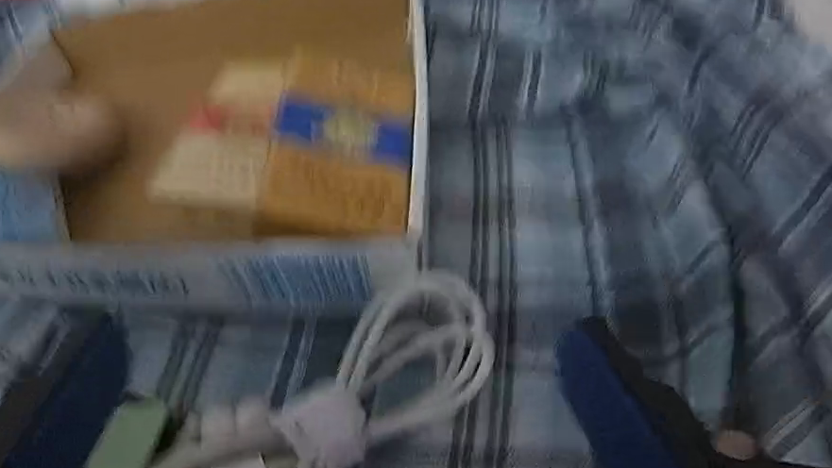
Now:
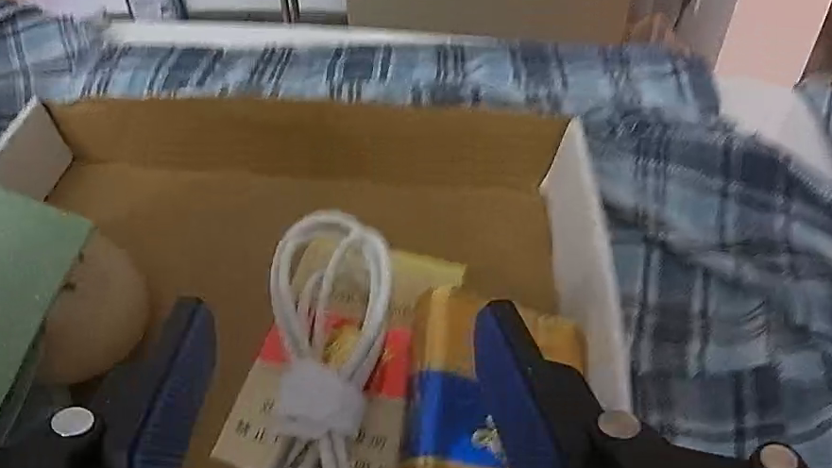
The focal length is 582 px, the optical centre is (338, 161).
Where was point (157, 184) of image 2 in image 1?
[123, 74]
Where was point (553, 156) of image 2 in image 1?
out of view
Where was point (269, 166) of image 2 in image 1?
[200, 42]
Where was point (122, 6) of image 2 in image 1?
hidden
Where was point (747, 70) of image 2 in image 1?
out of view
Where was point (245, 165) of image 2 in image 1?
[183, 46]
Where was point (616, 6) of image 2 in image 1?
out of view
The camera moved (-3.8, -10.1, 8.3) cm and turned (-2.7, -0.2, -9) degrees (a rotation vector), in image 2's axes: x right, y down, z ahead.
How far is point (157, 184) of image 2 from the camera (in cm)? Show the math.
Same point in image 1: (123, 74)
Lens distortion: too large to triangulate
Depth ≈ 25.6 cm
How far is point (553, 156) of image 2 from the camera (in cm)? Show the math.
Same point in image 1: out of view, so can't triangulate
Depth ≈ 22.4 cm
